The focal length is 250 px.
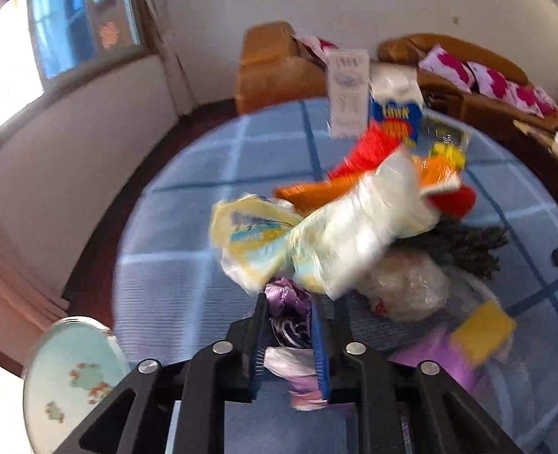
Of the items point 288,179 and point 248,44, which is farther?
point 248,44

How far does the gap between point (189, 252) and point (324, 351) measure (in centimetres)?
17.1

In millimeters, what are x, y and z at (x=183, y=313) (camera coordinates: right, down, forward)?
(-73, 64, 168)

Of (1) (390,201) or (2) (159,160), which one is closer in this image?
(1) (390,201)

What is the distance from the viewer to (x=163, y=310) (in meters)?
0.17

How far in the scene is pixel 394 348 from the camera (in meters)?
0.13

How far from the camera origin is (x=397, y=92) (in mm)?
255

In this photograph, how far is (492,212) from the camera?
20.0 centimetres

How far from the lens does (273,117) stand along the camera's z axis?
0.41m

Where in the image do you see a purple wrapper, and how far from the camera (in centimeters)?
[290,314], 11.7 centimeters

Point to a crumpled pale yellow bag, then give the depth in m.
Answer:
(320,238), 0.111 m

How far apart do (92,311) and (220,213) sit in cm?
122.7

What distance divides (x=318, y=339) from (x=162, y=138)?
2240 millimetres

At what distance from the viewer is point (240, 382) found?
0.207 ft

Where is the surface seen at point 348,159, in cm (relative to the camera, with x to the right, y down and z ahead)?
(5.8, -5.7, 19.4)

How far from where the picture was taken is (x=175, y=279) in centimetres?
19.1

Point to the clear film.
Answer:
[408,286]

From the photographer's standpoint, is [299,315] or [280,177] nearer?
[299,315]

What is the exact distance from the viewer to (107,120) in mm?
1205

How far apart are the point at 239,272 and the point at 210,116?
8.406 feet
